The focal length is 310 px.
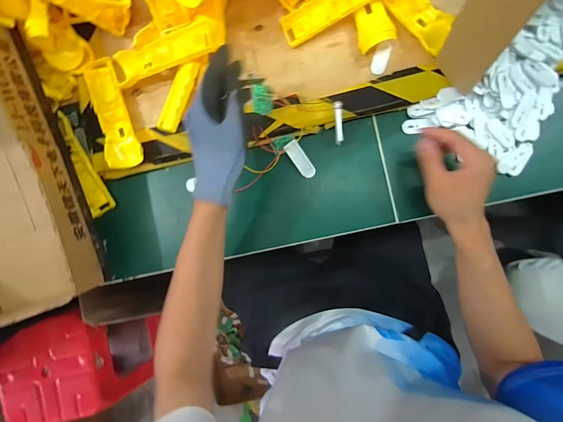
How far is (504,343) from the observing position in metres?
0.40

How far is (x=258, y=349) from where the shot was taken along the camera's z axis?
0.59 meters

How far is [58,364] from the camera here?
0.84 metres

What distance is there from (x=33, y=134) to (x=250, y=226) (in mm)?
299

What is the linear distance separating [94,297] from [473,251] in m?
0.73

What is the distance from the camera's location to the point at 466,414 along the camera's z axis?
303 millimetres

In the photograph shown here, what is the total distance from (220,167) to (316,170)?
0.16m

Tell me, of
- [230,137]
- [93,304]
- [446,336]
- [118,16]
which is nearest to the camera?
[230,137]

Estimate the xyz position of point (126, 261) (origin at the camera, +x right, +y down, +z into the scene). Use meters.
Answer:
(-0.238, 0.078, 0.490)

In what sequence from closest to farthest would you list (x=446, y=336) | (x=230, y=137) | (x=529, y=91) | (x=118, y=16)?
(x=230, y=137), (x=529, y=91), (x=118, y=16), (x=446, y=336)

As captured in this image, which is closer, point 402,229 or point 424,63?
point 424,63

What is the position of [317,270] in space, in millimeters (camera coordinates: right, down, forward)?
(72, 117, 604)

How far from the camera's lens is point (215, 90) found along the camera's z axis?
13.37 inches

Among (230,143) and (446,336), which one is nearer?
(230,143)

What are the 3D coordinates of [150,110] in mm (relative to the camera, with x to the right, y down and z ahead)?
(-200, -154, 482)

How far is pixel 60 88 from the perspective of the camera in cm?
48.8

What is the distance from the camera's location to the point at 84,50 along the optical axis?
1.523 feet

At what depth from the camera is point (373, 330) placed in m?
0.48

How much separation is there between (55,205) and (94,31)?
27.7 centimetres

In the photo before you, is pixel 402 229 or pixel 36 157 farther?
pixel 402 229

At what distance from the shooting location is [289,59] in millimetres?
450

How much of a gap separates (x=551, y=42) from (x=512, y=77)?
57 millimetres

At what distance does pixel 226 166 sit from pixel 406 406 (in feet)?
1.05
